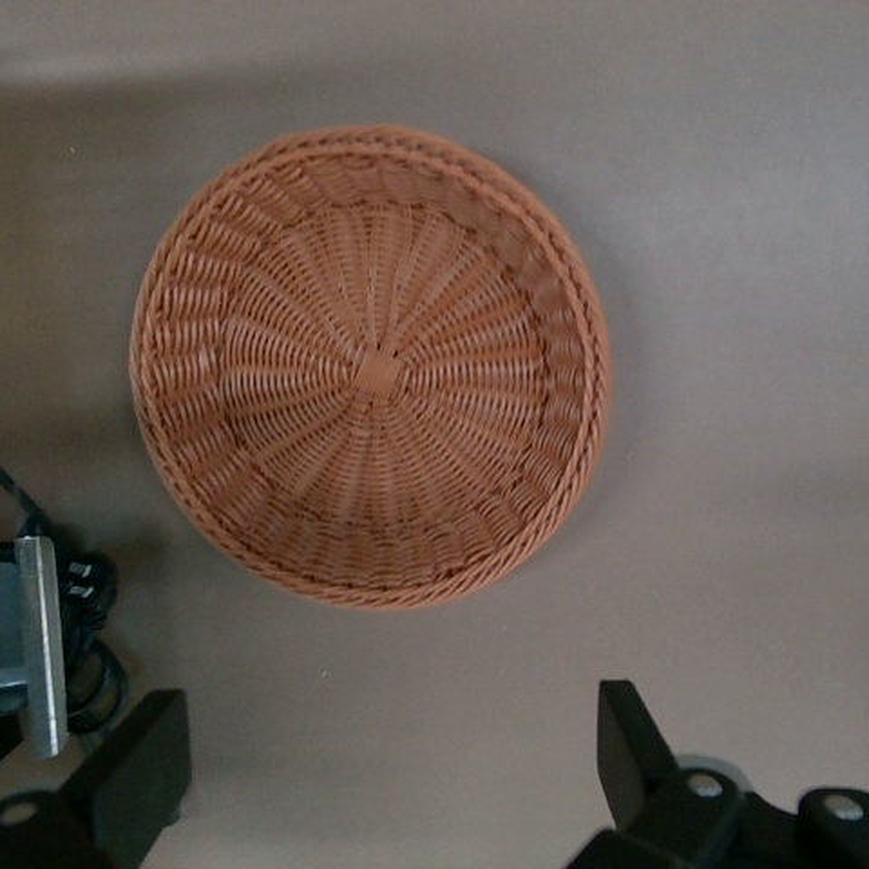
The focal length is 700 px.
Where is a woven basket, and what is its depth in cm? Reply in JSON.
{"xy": [370, 348], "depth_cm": 46.2}
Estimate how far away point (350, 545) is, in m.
0.484
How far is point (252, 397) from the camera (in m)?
0.472
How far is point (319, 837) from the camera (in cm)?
56.3
